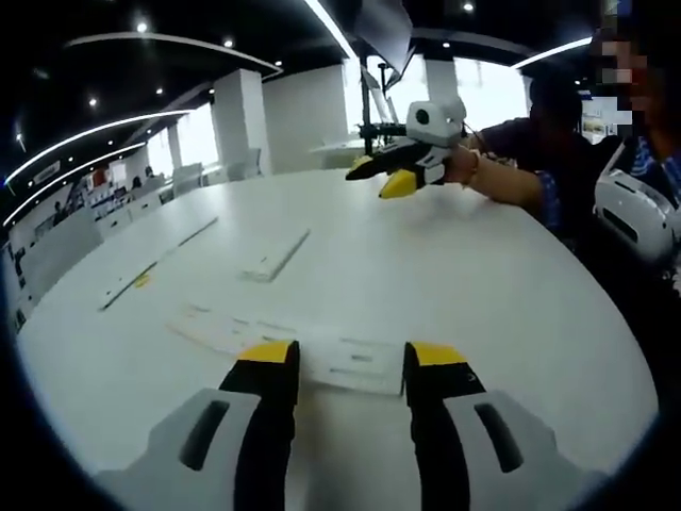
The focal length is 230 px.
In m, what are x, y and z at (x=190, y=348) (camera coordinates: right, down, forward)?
(-0.126, 0.075, 0.135)

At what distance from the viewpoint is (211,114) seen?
3.79 metres

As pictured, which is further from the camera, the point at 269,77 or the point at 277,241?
the point at 269,77

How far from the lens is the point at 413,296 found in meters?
0.17

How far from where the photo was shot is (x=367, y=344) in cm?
13.5

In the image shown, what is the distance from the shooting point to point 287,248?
0.871 ft

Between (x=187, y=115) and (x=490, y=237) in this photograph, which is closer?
(x=490, y=237)

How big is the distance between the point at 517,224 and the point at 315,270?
0.961ft

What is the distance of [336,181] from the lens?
603mm

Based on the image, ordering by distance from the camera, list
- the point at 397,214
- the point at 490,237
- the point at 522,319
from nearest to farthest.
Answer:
the point at 522,319 → the point at 490,237 → the point at 397,214

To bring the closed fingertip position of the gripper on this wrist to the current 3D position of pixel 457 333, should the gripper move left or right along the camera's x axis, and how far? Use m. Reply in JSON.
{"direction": "right", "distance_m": 0.074}

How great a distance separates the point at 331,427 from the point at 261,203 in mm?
490

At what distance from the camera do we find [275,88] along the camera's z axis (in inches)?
155.41

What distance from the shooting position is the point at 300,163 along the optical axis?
4701 mm

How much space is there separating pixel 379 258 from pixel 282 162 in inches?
203.73

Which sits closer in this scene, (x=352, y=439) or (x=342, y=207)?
(x=352, y=439)

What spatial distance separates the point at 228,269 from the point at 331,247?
126mm

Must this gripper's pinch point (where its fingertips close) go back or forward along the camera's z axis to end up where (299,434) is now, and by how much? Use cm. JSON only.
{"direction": "back", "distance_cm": 4.0}

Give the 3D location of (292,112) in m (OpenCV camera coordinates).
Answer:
(-1.276, -3.159, 4.204)

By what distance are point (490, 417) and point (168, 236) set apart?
57.5 cm

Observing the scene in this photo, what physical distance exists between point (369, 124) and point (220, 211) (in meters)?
0.80

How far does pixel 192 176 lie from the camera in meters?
2.17

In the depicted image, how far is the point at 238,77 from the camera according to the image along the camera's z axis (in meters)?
3.02

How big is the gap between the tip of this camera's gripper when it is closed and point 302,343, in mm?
34

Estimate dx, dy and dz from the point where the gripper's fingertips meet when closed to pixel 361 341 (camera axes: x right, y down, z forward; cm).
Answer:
(1.0, 0.6, 1.5)

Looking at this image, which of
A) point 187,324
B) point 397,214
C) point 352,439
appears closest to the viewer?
point 352,439

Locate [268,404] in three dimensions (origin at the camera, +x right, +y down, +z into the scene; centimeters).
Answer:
(-2.9, 5.3, 6.4)
